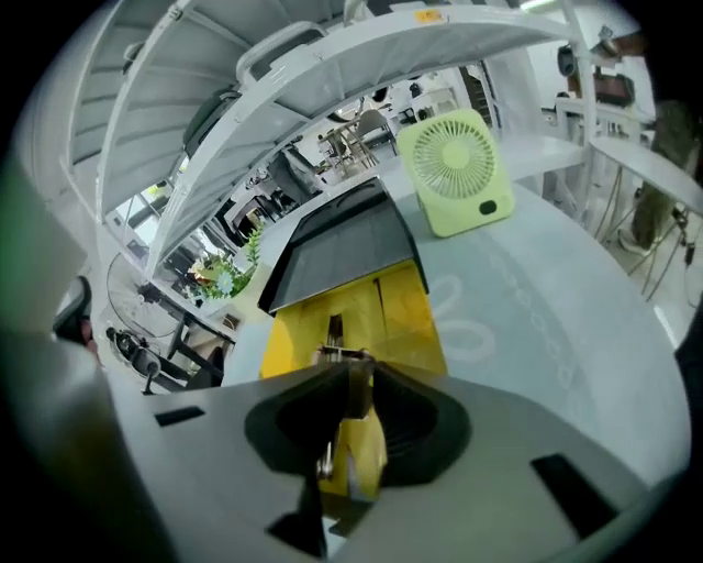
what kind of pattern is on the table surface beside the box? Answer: a pale flower outline
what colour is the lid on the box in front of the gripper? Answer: the lid is dark grey, almost black.
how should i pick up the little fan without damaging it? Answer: hold it by its outer frame, not the grille
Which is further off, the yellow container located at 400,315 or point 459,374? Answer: the yellow container located at 400,315
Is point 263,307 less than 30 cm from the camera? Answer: yes
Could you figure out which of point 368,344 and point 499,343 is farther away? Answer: point 368,344
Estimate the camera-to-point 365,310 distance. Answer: 20.8 cm
